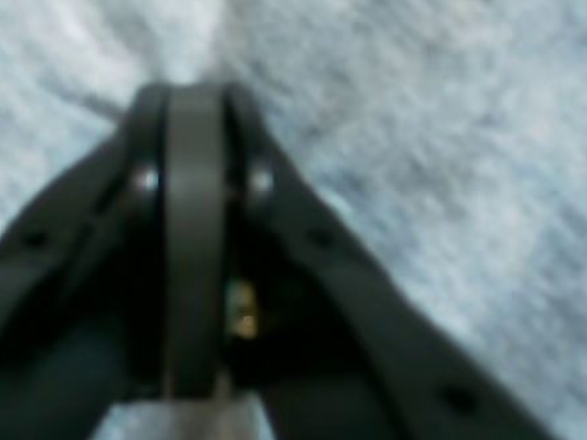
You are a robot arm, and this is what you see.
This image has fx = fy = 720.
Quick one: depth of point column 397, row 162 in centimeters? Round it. Approx. 14 cm.
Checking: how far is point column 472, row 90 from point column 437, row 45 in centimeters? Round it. Approx. 1 cm.
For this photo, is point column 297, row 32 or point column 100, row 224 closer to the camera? Point column 100, row 224.
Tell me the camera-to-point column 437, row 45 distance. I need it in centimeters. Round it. Approx. 14 cm.
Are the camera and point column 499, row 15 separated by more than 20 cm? No.
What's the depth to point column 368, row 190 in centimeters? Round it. Approx. 14 cm.
